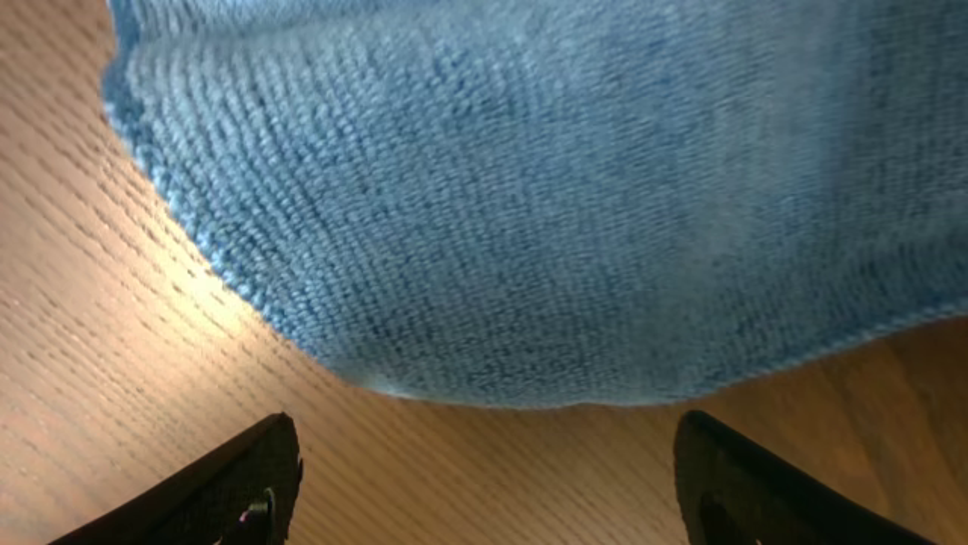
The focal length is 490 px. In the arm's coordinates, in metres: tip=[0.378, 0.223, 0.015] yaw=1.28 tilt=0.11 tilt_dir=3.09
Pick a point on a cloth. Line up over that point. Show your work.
Cloth: pixel (549, 203)
Spot straight below the gripper: (482, 382)
Gap right in the picture ≈ 0.014 m
Gap up in the picture ≈ 0.044 m
Picture right, in the arm's axes = (cos(yaw), sin(yaw)) = (cos(1.28), sin(1.28)) = (0.287, 0.958)
Picture up, in the arm's axes = (-sin(yaw), cos(yaw)) = (-0.958, 0.287)
Move = gap right × picture right + gap up × picture up = 0.014 × (0.287, 0.958) + 0.044 × (-0.958, 0.287) = (-0.038, 0.026) m
Target = tip + move = (0.378, 0.223) + (-0.038, 0.026) = (0.340, 0.249) m
Length of the move = √((-0.038)² + 0.026²) = 0.046 m
Lined up already (within 0.02 m)? 0.046 ≥ 0.02, so no
